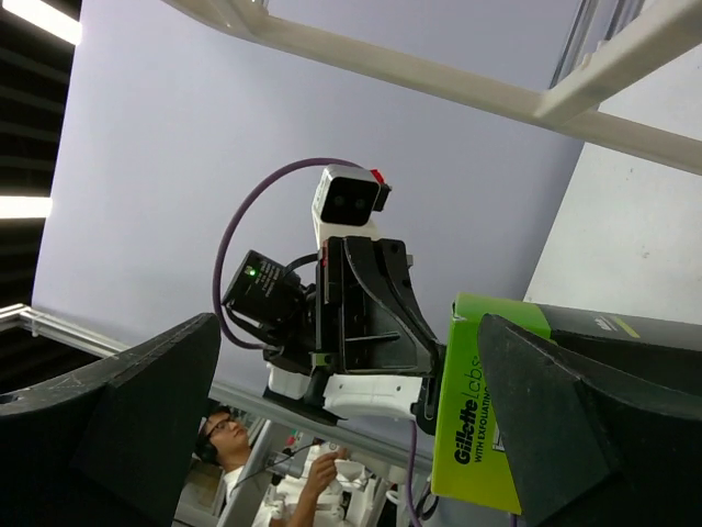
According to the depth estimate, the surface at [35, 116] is 2106 millimetres from the camera.
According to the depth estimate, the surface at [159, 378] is 103 millimetres from the camera.
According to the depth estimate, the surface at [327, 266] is 315 millimetres from the camera.
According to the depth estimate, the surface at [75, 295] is 874 millimetres from the camera.
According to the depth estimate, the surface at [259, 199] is 804 millimetres from the camera.
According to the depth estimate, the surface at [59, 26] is 1868 millimetres from the camera.
